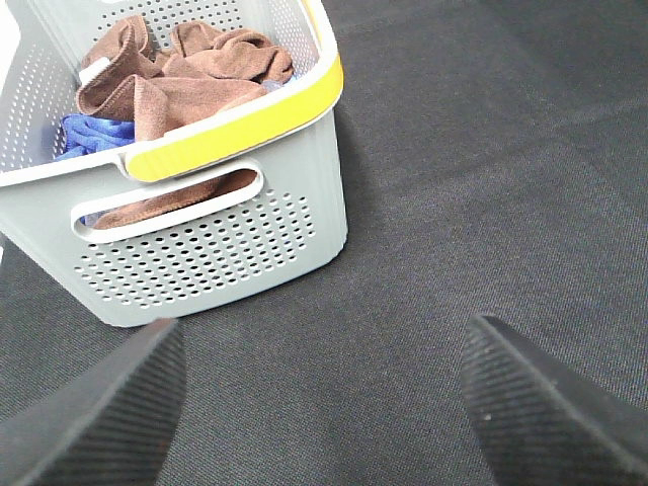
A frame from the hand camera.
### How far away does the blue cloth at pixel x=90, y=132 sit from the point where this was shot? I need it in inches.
It's roughly 19.1 inches from the lens.

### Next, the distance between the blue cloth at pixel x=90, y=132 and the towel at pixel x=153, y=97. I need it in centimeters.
They're about 12.6 centimeters apart.

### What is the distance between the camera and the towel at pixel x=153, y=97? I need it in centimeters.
Around 39.9 centimeters.

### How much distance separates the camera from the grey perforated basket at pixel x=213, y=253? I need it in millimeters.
Approximately 372 millimeters.

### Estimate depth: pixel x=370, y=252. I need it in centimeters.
The depth is 44.7 centimeters.

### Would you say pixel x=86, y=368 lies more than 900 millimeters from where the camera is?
nope

